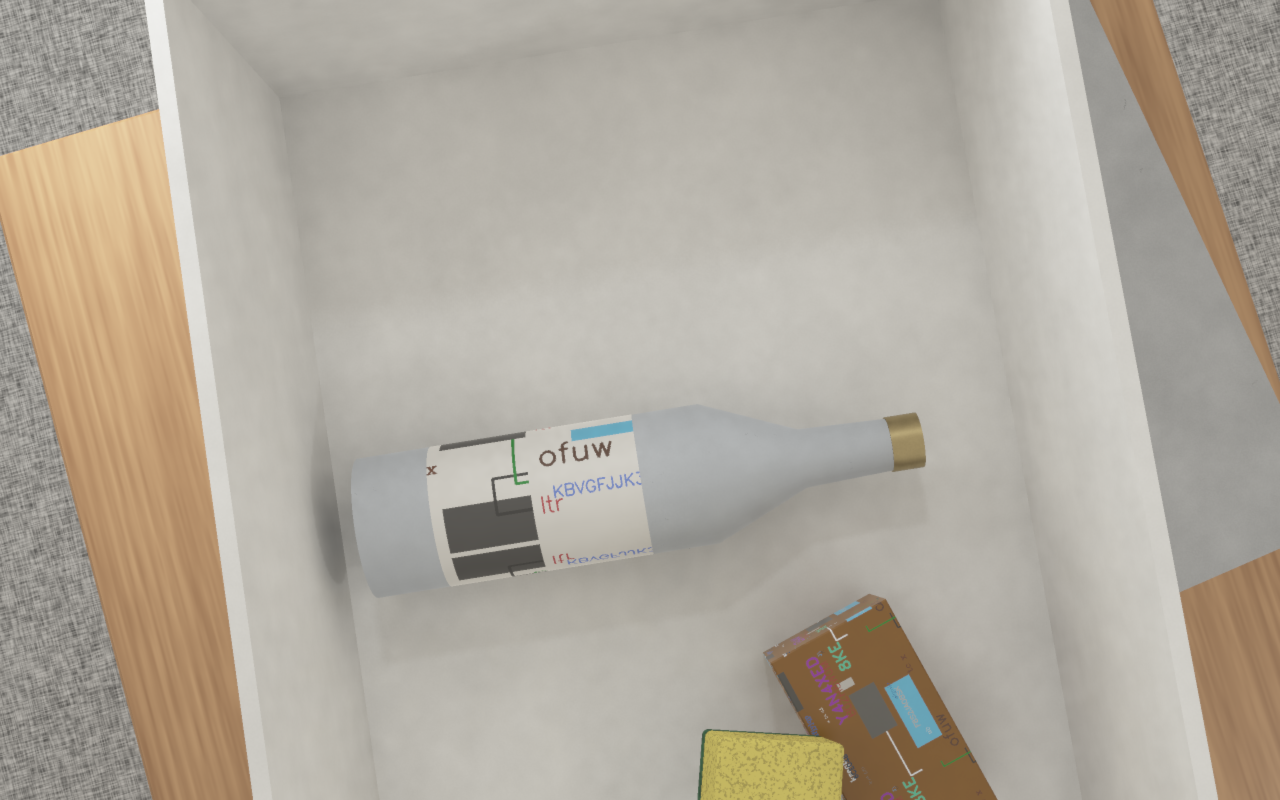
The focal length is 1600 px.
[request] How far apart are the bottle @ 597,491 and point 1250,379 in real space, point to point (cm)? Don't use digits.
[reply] thirty-eight centimetres
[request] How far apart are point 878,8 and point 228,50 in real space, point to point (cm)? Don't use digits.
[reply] thirty-seven centimetres
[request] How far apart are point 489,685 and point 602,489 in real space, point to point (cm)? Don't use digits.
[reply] fifteen centimetres
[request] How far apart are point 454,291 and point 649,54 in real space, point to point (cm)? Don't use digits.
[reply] eighteen centimetres
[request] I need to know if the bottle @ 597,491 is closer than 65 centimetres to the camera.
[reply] no
